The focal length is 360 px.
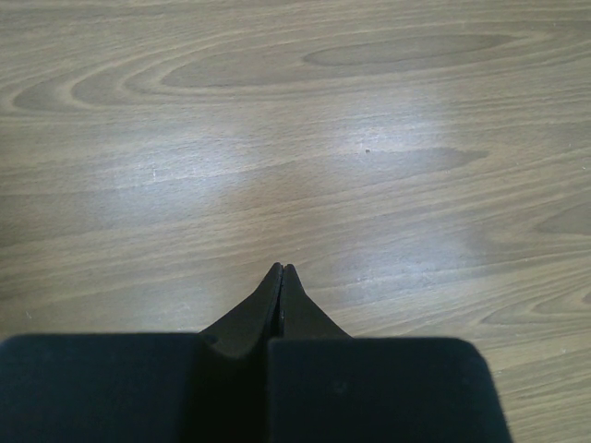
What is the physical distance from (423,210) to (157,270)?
195mm

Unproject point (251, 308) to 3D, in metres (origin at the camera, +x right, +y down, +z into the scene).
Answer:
(-0.012, 0.022, 0.094)

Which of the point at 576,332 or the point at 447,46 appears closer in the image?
the point at 447,46

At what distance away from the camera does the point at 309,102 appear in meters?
0.25

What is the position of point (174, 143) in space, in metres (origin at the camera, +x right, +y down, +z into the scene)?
(-0.083, -0.055, 0.241)

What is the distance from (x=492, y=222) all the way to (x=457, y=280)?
51 millimetres

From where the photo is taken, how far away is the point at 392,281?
0.887ft

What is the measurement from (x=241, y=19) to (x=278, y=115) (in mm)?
66

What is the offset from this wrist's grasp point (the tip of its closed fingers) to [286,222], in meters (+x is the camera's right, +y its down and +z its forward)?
(-0.002, -0.021, 0.107)

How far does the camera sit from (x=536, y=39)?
0.860 feet

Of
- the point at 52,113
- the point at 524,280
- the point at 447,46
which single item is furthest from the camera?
the point at 524,280

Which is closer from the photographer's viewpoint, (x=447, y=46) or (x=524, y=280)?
(x=447, y=46)

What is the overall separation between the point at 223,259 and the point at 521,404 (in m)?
0.27

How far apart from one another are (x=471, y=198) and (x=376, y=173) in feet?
0.25

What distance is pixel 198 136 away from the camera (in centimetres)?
24.2

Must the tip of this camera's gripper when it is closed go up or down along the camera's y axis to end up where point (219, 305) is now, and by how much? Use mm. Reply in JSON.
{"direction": "down", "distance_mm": 38}

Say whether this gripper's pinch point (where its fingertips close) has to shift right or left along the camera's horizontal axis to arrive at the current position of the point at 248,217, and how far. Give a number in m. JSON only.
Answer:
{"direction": "left", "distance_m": 0.028}

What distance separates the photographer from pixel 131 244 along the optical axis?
24.5 cm

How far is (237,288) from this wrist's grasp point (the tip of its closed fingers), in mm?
117

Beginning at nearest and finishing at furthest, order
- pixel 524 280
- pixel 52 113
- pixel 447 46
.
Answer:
1. pixel 52 113
2. pixel 447 46
3. pixel 524 280

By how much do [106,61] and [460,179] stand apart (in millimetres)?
257

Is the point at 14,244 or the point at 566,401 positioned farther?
the point at 566,401

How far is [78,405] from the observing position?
0.03 m

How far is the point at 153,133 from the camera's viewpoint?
0.24 meters

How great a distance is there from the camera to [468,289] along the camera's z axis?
0.913 ft

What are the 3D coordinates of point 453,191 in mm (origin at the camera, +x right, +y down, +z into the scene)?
(116, -26, 268)

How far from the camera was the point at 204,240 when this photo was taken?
0.822ft
